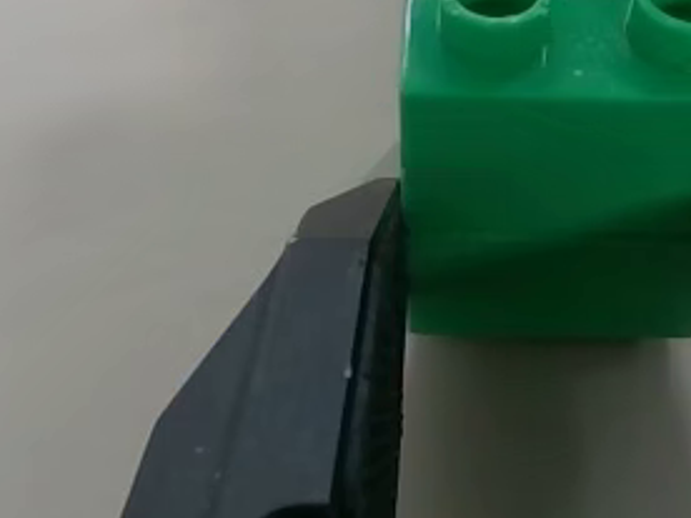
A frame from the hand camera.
lens-to-pixel column 587, row 379 distance: 0.104 m
larger camera distance pixel column 184, row 123 or pixel column 634, row 424: pixel column 184, row 123
est. distance pixel column 624, row 469 to pixel column 587, row 379: 0.010 m
pixel column 624, row 469 range from camera: 0.099 m
